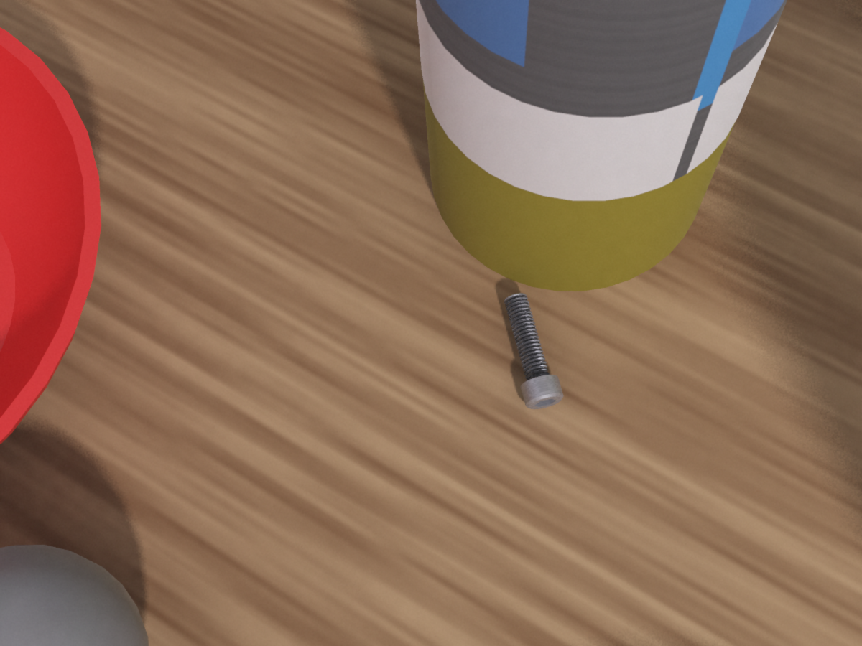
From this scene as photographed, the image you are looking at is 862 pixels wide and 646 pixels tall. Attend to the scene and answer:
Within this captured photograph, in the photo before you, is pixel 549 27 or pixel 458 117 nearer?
pixel 549 27

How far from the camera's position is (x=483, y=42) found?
0.153 meters

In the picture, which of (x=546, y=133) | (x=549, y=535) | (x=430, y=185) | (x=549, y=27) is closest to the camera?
(x=549, y=27)

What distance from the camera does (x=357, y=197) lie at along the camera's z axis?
231 millimetres

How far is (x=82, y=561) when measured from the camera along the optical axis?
177 mm

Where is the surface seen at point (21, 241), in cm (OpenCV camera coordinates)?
(-8.7, -1.7, 22.2)

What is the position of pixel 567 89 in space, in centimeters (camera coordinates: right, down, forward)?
(2.0, -3.4, 15.3)

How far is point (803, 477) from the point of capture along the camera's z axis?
204 millimetres

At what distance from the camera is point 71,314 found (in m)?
0.186

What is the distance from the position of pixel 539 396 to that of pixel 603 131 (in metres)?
0.061

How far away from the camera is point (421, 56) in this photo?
7.37 inches

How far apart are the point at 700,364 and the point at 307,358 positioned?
8.0cm

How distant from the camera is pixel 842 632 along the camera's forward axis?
19.3 centimetres

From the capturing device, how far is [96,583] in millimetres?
172

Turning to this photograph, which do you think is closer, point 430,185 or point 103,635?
point 103,635

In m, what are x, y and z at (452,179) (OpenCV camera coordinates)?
(0.004, -0.028, 0.203)

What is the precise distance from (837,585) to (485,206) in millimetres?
97

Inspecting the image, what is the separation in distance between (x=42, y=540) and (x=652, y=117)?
14.0cm

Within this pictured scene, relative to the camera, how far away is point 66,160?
0.207 m

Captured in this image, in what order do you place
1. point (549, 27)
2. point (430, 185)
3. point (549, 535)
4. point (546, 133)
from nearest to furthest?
point (549, 27), point (546, 133), point (549, 535), point (430, 185)

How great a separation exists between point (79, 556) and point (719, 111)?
0.427 feet

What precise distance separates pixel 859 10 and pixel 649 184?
0.101m

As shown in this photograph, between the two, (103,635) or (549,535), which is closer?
(103,635)
